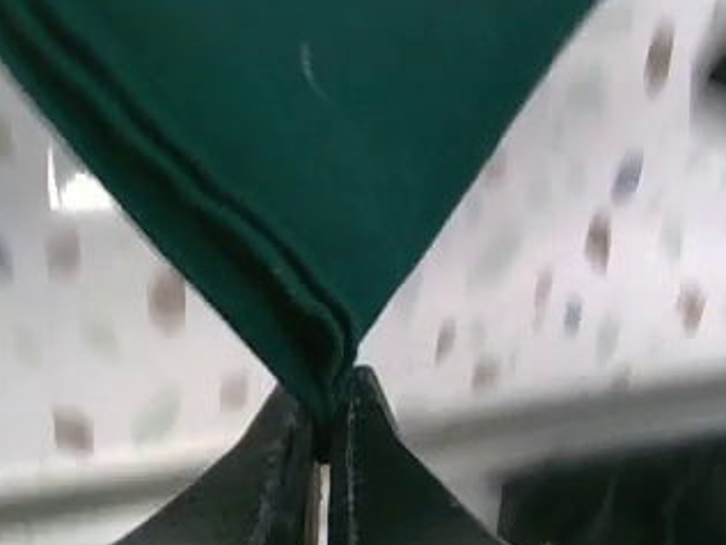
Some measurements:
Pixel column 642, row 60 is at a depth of 32.8 centimetres.
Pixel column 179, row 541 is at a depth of 8.2 centimetres.
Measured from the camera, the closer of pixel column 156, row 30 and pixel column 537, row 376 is pixel column 156, row 30.
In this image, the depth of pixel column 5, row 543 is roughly 28.1 centimetres.
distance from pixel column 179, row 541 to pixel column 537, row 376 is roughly 28.6 centimetres
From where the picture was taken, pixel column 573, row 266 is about 34.5 centimetres away.
